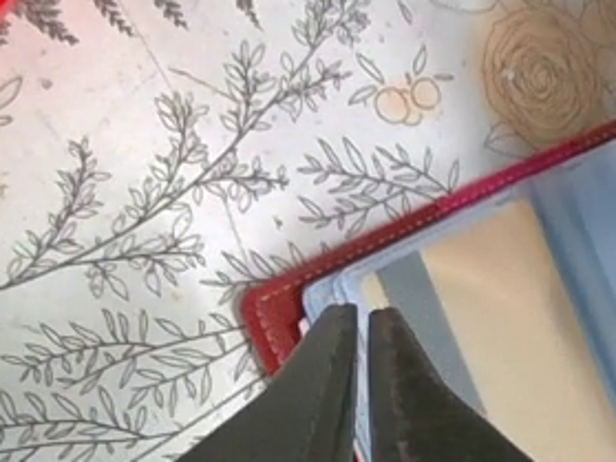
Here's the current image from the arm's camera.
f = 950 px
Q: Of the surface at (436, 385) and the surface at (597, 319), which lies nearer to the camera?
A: the surface at (436, 385)
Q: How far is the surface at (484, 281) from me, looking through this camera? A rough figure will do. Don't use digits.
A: twenty-three centimetres
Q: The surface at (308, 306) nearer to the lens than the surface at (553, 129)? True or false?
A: true
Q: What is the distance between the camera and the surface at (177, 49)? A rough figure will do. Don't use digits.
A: twenty-two centimetres
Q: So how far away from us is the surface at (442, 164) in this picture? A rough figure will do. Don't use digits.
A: twenty-four centimetres
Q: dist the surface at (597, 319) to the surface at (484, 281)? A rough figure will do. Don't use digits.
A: four centimetres
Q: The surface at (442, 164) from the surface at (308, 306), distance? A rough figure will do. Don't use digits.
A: five centimetres
